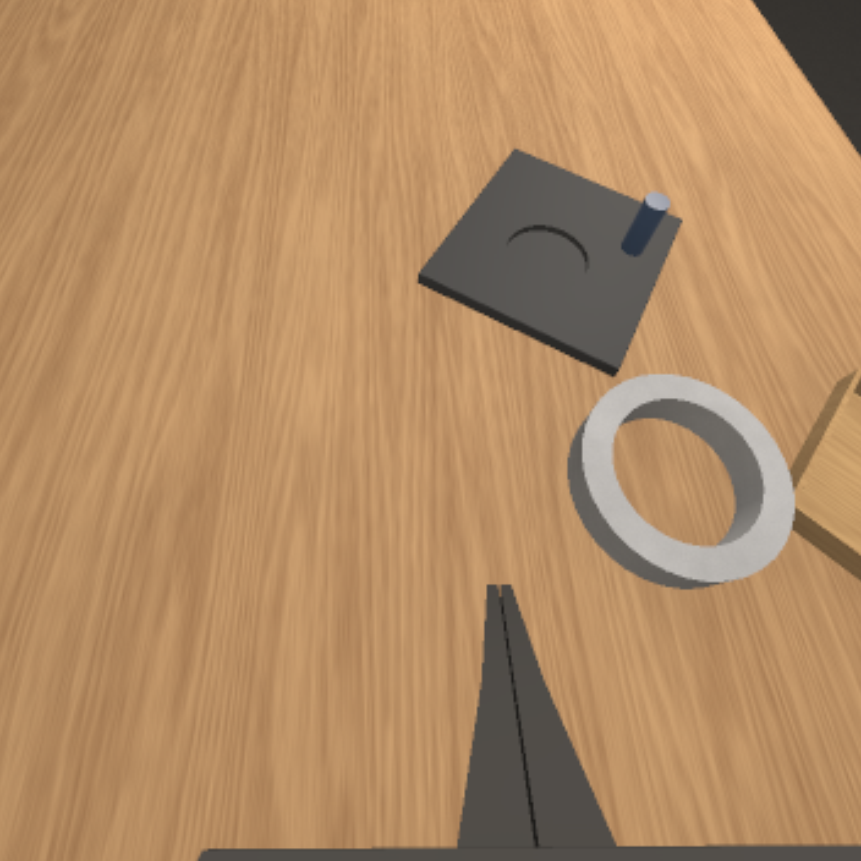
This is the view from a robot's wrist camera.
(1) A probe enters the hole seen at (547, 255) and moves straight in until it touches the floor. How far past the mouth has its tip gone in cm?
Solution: 0.5 centimeters
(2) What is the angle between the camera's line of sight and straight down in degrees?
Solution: 24°
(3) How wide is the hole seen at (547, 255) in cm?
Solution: 5.5 centimeters
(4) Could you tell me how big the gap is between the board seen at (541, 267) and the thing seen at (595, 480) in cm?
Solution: 1.3 centimeters
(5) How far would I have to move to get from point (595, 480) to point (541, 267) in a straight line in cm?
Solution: 15.2 centimeters
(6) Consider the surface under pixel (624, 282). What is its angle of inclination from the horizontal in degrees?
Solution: 0°
